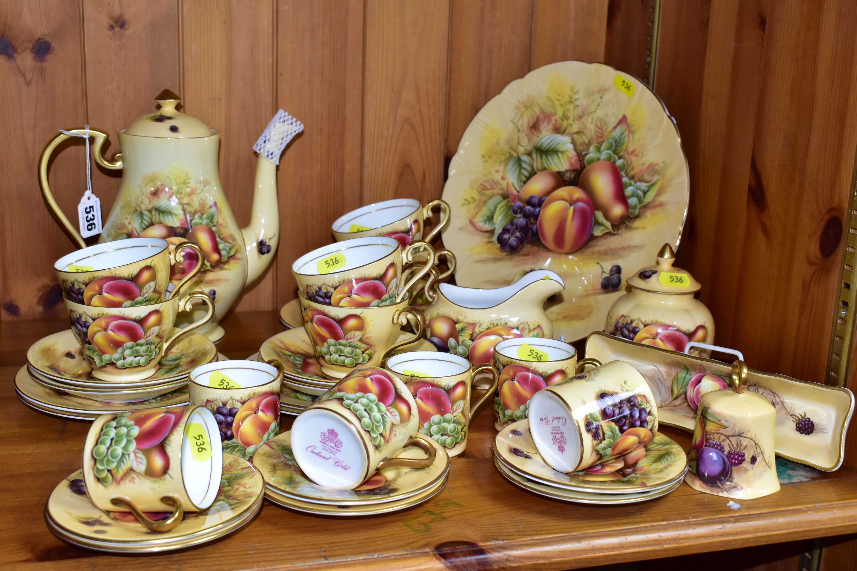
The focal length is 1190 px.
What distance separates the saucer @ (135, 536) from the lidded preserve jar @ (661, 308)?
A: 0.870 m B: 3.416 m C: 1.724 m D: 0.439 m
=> D: 0.439 m
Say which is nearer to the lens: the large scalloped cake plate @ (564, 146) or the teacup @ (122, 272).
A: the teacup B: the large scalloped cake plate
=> A: the teacup
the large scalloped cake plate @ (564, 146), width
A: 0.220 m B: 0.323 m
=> A: 0.220 m
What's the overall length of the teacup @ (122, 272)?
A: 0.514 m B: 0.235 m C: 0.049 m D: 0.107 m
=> D: 0.107 m
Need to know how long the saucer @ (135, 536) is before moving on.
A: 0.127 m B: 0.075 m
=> A: 0.127 m
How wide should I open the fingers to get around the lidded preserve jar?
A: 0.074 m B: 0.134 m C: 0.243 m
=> A: 0.074 m
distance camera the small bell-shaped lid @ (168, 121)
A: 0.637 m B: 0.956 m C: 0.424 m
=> B: 0.956 m
